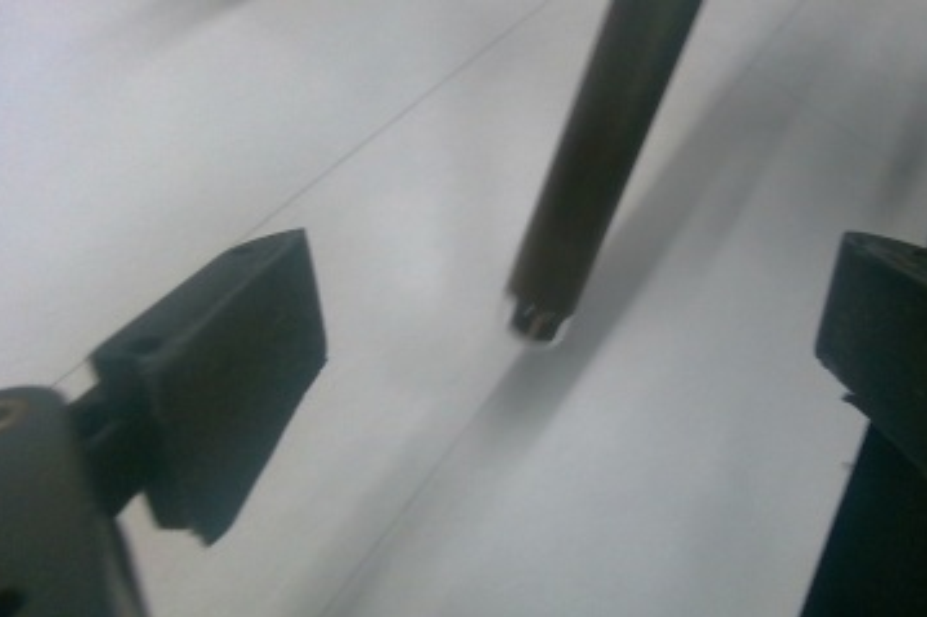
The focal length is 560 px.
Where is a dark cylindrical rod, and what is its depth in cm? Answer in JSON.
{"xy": [646, 27], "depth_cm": 11.5}
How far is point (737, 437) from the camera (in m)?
0.182
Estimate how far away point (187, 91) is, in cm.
19.4
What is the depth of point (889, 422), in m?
0.079
